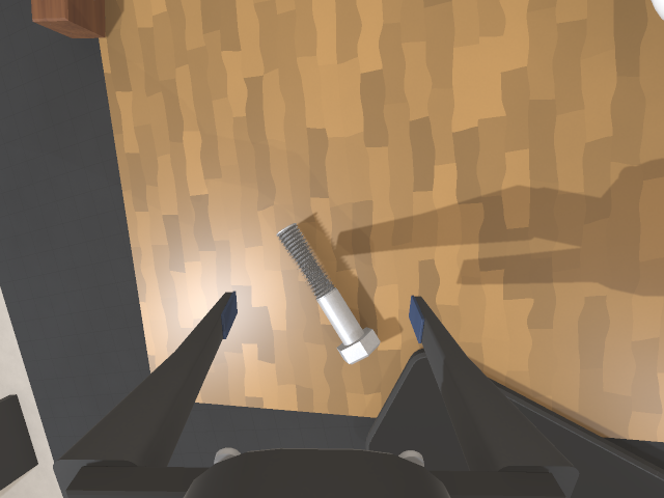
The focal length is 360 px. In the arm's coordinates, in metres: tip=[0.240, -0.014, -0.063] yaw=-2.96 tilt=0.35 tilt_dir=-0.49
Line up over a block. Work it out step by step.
Block: pixel (72, 17)
Going straight down, the gripper lands at: (343, 283)
Offset right in the image ≈ -0.138 m
Offset up in the image ≈ 0.129 m
Image right, in the arm's axes = (cos(yaw), sin(yaw)) = (cos(-2.96), sin(-2.96)) = (-0.984, -0.181)
Image up, in the arm's axes = (-sin(yaw), cos(yaw)) = (0.181, -0.984)
Move = offset right * image right + offset up * image up = -0.138 * (-0.984, -0.181) + 0.129 * (0.181, -0.984) = (0.159, -0.102) m
Target = tip + move = (0.240, -0.014) + (0.159, -0.102) = (0.399, -0.116) m
Length of the move = sqrt(0.159^2 + (-0.102)^2) = 0.189 m
Already lined up (within 0.02 m)? 0.189 >= 0.02, so no
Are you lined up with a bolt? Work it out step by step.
Bolt: pixel (330, 300)
Going straight down, the gripper lands at: (343, 283)
Offset right in the image ≈ -0.003 m
Offset up in the image ≈ -0.005 m
Image right, in the arm's axes = (cos(yaw), sin(yaw)) = (cos(-2.96), sin(-2.96)) = (-0.984, -0.181)
Image up, in the arm's axes = (-sin(yaw), cos(yaw)) = (0.181, -0.984)
Move = offset right * image right + offset up * image up = -0.003 * (-0.984, -0.181) + (-0.005) * (0.181, -0.984) = (0.002, 0.005) m
Target = tip + move = (0.240, -0.014) + (0.002, 0.005) = (0.242, -0.009) m
Length of the move = sqrt(0.002^2 + 0.005^2) = 0.005 m
Lined up (within 0.02 m)? 0.005 < 0.02, so yes
